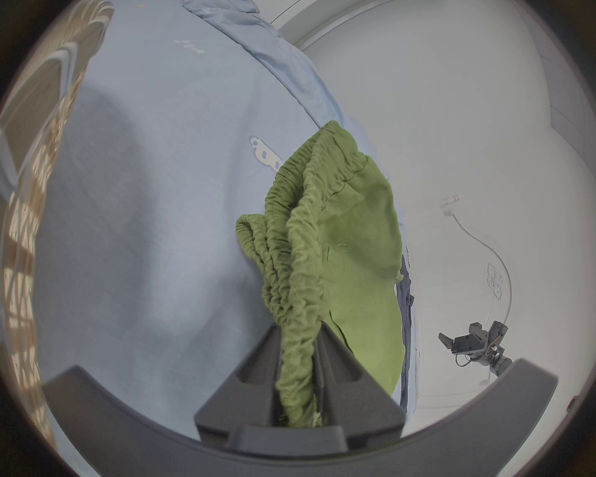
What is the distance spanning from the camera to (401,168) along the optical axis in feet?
4.645

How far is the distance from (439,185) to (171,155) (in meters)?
1.729

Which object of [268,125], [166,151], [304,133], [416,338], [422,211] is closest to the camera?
[166,151]

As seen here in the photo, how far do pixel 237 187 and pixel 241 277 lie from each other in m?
0.072

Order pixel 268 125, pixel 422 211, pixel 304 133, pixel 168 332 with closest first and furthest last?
pixel 168 332, pixel 268 125, pixel 304 133, pixel 422 211

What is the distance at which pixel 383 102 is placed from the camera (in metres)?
0.960

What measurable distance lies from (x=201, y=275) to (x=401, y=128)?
5.623 feet

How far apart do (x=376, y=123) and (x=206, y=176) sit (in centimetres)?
157.7

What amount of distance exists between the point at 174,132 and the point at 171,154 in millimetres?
22

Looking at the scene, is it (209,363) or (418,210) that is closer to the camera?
(209,363)

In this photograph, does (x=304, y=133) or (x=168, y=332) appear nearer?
(x=168, y=332)

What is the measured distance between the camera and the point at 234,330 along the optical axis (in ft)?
0.298

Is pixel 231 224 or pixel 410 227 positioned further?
pixel 410 227

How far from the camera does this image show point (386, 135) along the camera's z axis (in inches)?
46.63

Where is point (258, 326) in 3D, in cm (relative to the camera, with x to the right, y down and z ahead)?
(-2.8, 6.2, 10.4)

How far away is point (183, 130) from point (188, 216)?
0.075 metres

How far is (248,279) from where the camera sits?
4.35 inches

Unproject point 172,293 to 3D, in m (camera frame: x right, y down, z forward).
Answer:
(-0.068, 0.030, 0.071)

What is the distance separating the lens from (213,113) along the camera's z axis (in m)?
0.121

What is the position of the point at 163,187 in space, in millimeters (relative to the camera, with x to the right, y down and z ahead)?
(-84, -32, 79)

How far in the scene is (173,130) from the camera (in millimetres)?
89

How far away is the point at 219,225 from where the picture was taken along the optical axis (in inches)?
4.12

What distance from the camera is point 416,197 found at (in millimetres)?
1224
